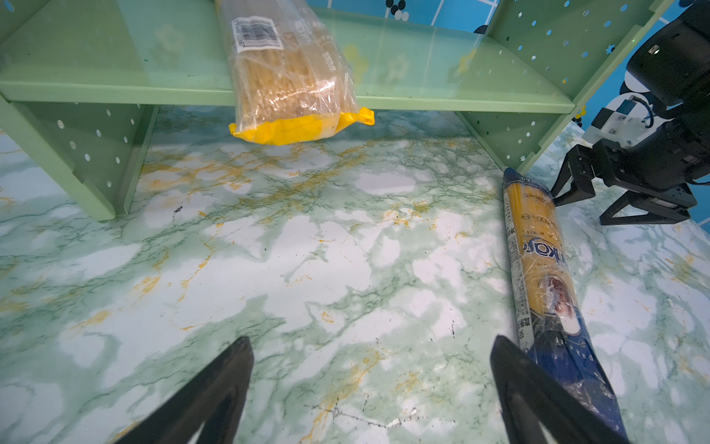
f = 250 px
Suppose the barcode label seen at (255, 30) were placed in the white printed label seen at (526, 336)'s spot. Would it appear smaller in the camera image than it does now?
yes
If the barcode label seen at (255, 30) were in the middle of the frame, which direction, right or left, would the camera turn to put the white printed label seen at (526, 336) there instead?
right
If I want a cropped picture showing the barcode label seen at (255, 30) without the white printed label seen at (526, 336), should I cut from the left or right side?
right
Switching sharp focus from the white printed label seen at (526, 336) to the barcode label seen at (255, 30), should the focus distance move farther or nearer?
nearer
